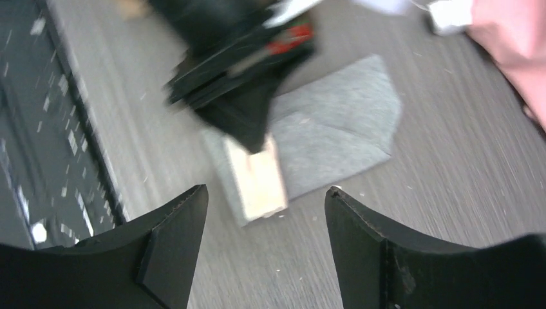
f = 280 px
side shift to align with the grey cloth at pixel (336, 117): Right: 7.2 cm
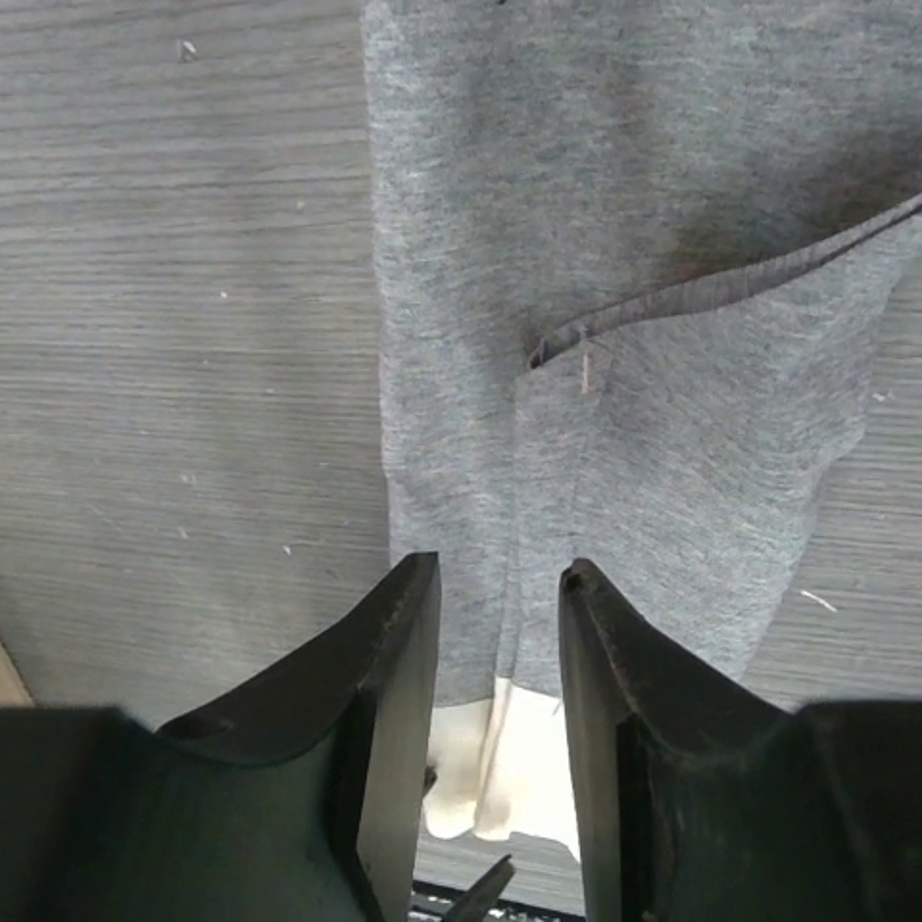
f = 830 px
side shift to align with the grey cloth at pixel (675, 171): Right: 3.4 cm
